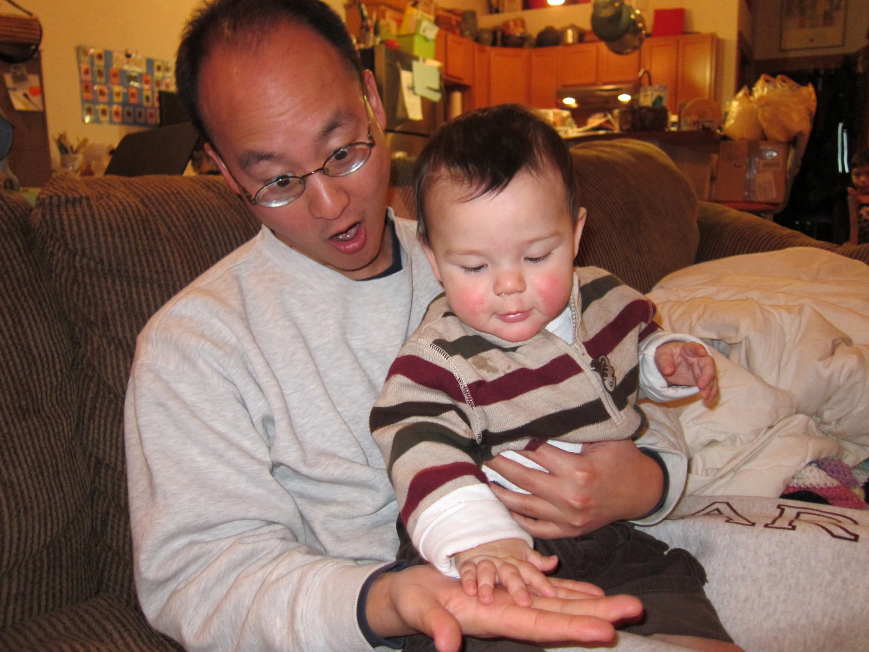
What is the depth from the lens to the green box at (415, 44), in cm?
571.9
